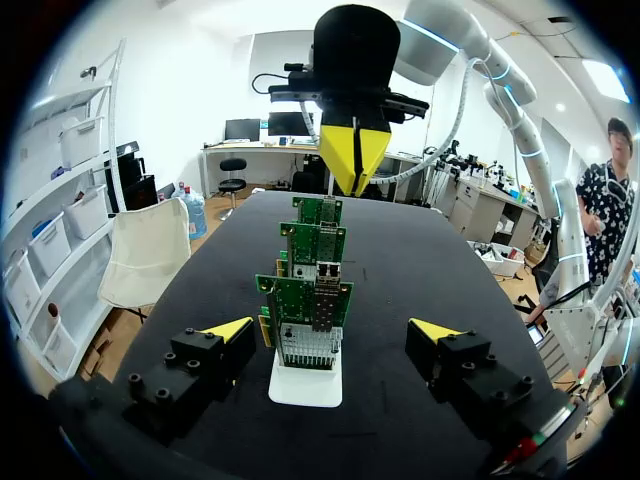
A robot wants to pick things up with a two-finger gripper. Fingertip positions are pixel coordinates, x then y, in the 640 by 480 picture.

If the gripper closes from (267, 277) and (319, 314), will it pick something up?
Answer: No

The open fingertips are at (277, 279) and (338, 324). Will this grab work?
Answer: No

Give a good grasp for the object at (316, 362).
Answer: [[245, 304], [356, 288]]

